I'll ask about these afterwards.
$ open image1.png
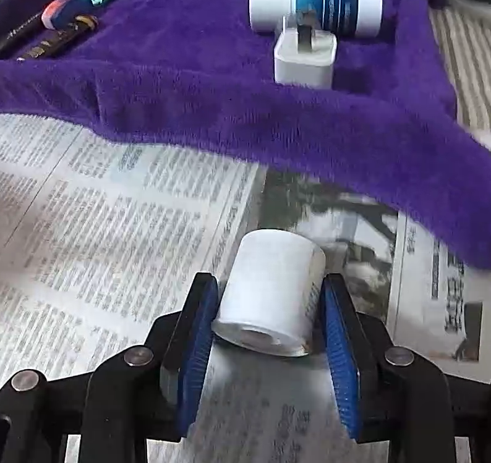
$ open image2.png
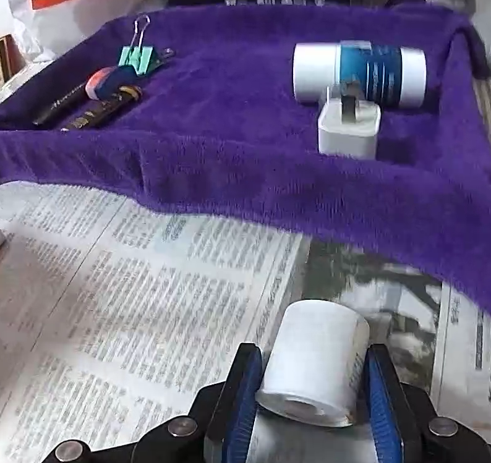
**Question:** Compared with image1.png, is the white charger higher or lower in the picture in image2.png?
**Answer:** lower

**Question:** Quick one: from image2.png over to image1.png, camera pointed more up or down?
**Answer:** down

